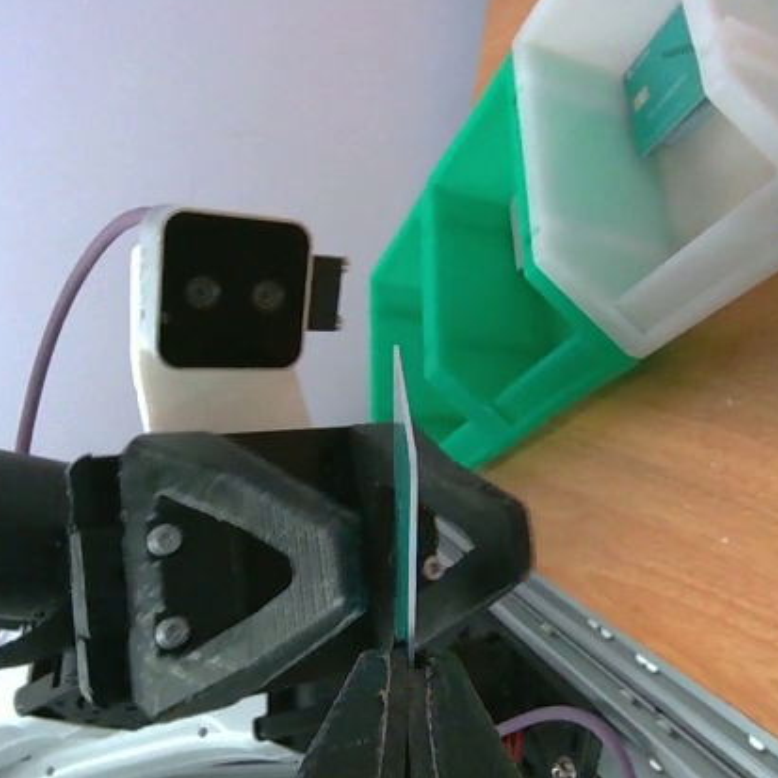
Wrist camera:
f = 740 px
In the gripper's frame, what is the left/right and up/down move toward the teal credit card at (662, 83)? right 12.4 cm; up 6.6 cm
Where along the depth axis is the teal credit card at (662, 83), counting from the camera? about 36.4 cm
